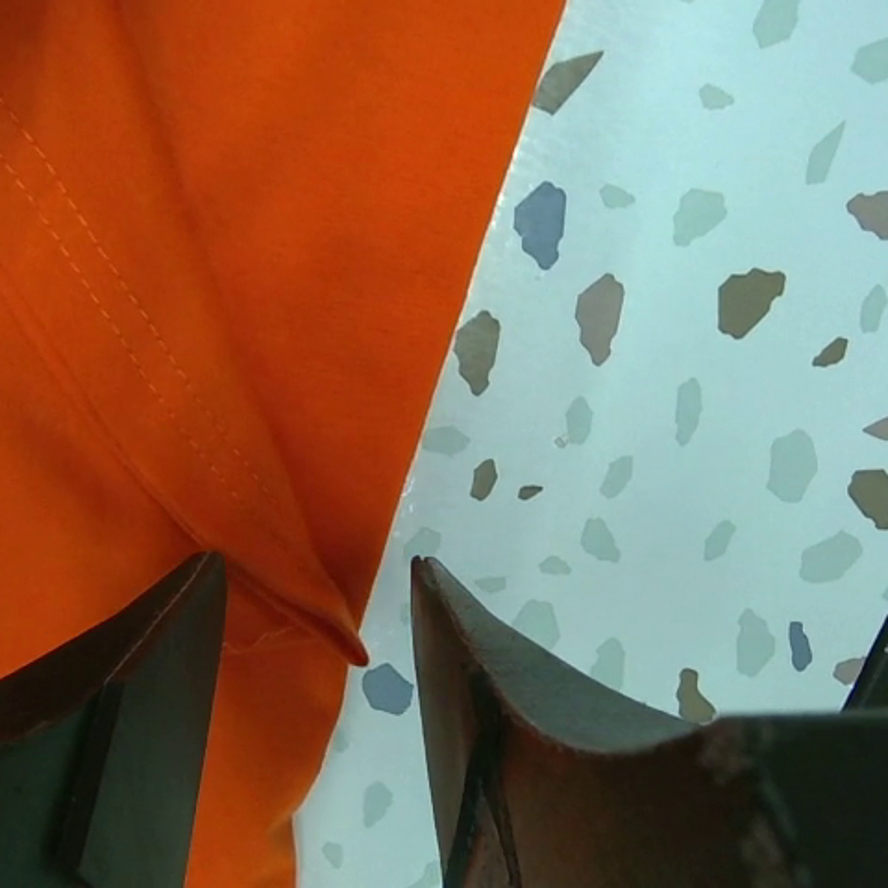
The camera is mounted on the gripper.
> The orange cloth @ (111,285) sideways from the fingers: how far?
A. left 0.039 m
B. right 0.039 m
A
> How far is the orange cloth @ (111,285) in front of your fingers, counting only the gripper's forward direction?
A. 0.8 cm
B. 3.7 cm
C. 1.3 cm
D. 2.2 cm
B
